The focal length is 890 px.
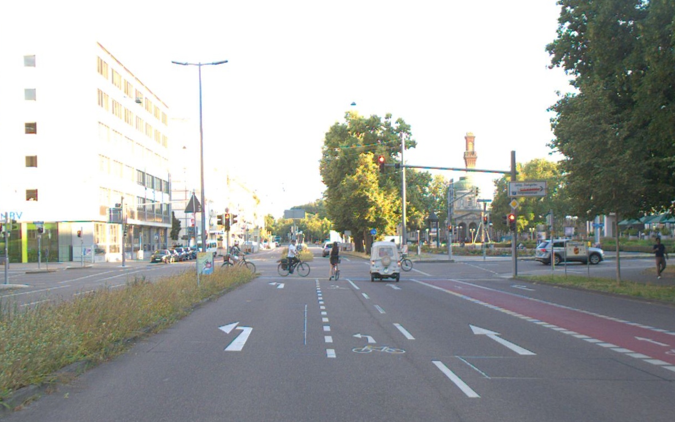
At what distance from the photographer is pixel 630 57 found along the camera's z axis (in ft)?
113

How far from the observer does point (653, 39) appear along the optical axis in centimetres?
3122

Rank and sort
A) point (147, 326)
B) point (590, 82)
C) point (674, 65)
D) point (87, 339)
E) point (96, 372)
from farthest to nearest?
point (590, 82) > point (674, 65) > point (147, 326) > point (87, 339) > point (96, 372)

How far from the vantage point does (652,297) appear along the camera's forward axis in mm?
26396

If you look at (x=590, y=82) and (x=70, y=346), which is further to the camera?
(x=590, y=82)

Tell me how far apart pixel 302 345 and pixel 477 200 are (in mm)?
55552

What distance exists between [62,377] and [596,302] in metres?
18.6

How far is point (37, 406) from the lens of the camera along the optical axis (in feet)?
27.5

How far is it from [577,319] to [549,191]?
94.0 feet

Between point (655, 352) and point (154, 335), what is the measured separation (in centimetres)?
799

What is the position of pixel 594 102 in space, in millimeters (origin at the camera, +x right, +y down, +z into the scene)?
(9533, -3830, 33616)

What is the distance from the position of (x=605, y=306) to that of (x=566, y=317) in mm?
4462

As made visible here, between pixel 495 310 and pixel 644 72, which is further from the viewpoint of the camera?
pixel 644 72

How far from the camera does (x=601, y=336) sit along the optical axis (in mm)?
15561

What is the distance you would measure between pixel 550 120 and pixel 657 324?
24614mm

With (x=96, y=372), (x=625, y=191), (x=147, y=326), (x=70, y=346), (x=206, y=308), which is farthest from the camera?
(x=625, y=191)

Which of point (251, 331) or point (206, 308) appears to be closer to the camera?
point (251, 331)

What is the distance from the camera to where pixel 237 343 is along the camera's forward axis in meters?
13.9

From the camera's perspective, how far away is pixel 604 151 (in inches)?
1328

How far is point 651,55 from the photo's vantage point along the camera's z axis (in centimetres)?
3353

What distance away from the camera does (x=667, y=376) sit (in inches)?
434

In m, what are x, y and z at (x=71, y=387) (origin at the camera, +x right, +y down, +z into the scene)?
(-2.90, 1.84, 9.55)

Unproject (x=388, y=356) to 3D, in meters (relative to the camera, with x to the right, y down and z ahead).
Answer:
(0.72, 1.97, 12.62)
